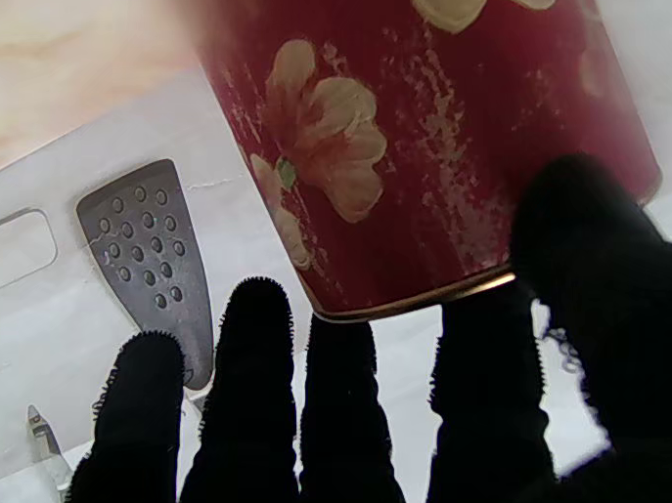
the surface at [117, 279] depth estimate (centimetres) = 37.0
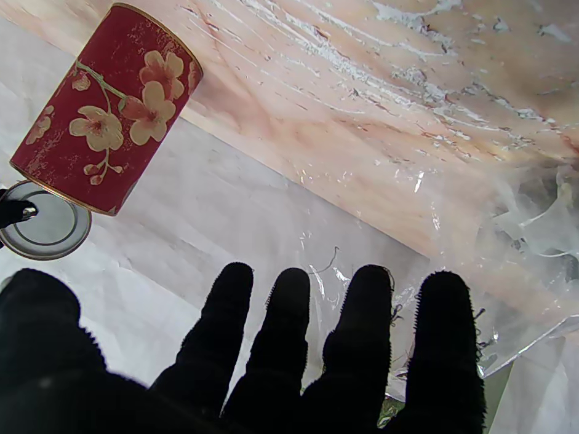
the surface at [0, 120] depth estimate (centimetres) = 47.9
